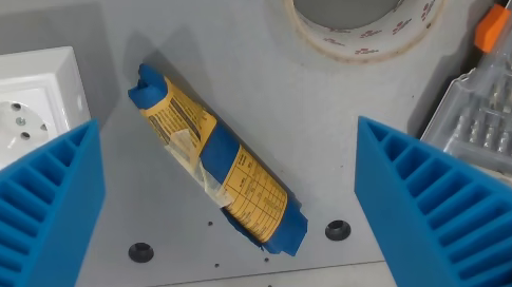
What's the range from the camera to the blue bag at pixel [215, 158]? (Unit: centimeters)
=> 39.4 cm.
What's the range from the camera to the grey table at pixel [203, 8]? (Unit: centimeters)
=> 37.7 cm.
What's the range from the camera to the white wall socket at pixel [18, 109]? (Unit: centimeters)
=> 36.8 cm.
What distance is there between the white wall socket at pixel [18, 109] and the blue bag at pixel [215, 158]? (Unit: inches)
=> 4.7 in.
